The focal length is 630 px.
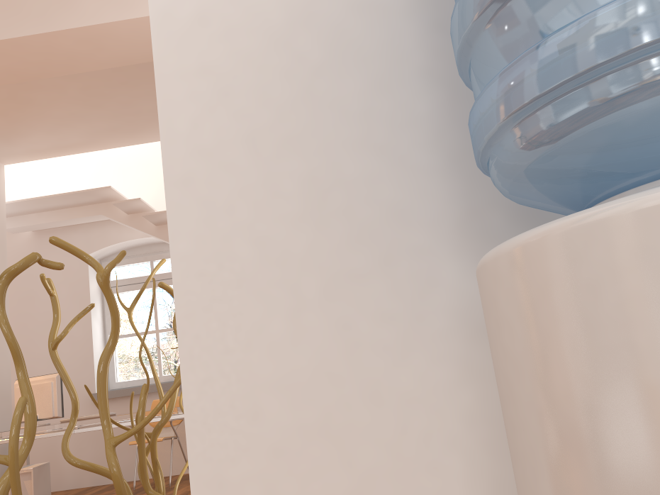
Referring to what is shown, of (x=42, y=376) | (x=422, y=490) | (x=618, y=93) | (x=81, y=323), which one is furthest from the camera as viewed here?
(x=81, y=323)

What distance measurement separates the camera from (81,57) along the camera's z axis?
3965 mm

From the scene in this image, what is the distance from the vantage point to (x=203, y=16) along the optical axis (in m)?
0.88

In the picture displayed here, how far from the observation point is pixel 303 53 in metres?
0.86

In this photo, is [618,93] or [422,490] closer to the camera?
[618,93]

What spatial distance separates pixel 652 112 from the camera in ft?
1.38

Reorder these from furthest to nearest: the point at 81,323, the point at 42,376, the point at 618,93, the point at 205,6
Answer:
the point at 81,323
the point at 42,376
the point at 205,6
the point at 618,93

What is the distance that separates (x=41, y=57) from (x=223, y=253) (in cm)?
371

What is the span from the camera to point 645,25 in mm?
403

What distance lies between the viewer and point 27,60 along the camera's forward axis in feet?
12.8

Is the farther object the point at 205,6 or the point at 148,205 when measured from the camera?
the point at 148,205

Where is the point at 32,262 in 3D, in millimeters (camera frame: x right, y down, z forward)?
(-450, 23, 946)

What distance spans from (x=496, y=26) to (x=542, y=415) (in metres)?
0.31

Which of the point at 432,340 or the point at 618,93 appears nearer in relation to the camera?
the point at 618,93

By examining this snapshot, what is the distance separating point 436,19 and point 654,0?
49cm

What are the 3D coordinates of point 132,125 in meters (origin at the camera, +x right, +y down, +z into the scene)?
(-1.88, -1.16, 5.97)

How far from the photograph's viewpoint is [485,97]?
0.52 m

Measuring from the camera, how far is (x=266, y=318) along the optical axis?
2.60ft

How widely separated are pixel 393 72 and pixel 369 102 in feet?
0.17

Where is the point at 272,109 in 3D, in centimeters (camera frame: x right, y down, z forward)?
(-8, -19, 85)

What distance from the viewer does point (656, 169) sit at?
462mm

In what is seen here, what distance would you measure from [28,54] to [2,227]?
9.69 ft

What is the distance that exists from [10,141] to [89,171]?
1776 millimetres
